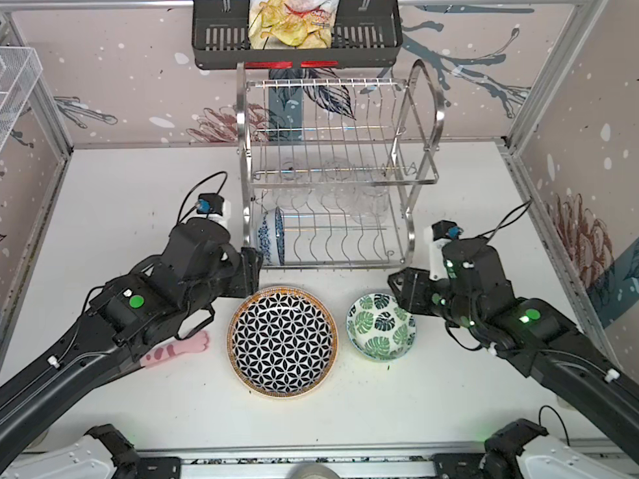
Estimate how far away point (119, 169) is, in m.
1.221
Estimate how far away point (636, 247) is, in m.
0.865
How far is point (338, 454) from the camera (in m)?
0.778
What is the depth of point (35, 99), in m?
1.138
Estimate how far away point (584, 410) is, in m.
0.504
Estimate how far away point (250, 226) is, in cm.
90.6
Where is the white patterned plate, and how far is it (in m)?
(283, 341), 0.877 m
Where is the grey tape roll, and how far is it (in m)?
(302, 471), 0.719 m
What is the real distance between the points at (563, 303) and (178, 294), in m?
0.823
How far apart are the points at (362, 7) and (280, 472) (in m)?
0.862
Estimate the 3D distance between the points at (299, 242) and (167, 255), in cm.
47.2
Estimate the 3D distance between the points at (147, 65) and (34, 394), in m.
0.812
